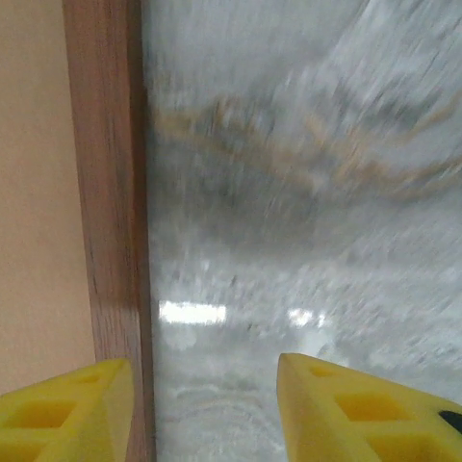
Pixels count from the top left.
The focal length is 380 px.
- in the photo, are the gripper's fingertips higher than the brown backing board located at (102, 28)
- no
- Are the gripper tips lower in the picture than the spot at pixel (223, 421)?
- no
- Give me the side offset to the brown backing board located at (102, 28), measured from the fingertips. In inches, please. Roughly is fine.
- 1 inch left
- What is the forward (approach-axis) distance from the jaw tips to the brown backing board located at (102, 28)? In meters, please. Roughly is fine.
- 0.03 meters
